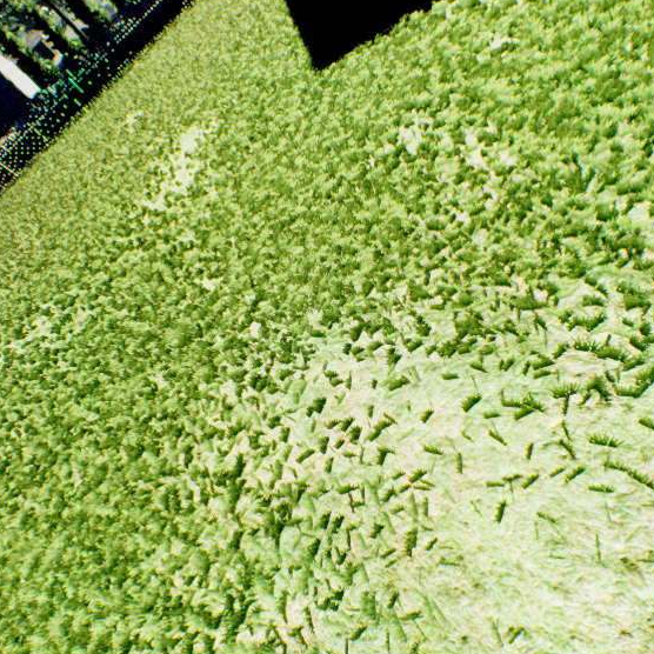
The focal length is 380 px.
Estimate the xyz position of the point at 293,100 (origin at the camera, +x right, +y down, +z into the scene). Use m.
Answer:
(-0.47, -3.17, 5.43)

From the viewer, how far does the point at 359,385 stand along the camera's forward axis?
239 cm

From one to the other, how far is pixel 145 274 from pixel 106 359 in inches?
48.6

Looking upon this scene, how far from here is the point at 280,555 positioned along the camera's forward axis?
205 centimetres

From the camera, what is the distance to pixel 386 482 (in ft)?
6.46

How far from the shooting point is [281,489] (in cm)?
222

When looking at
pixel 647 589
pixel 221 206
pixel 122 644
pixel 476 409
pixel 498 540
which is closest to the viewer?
pixel 647 589

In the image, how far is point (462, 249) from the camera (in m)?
2.55

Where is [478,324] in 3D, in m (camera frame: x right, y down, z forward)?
(0.87, -0.01, 2.17)

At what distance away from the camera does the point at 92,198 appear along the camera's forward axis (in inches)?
349

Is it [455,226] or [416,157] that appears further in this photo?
[416,157]

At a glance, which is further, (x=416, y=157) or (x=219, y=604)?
(x=416, y=157)

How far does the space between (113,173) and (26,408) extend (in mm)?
6350

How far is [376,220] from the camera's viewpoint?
308cm

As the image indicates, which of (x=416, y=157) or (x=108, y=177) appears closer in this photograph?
(x=416, y=157)

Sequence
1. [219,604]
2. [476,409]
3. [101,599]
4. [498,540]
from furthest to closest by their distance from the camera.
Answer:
[101,599] > [219,604] > [476,409] > [498,540]

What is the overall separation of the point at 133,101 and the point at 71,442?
1367cm

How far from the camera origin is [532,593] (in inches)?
56.8

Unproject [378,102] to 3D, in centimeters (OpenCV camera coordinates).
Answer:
(55, -238, 412)

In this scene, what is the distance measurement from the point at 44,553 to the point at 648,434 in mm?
4165

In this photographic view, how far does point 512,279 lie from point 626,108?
134 centimetres

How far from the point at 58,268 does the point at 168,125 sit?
13.2 ft

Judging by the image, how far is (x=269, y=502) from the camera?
226 cm
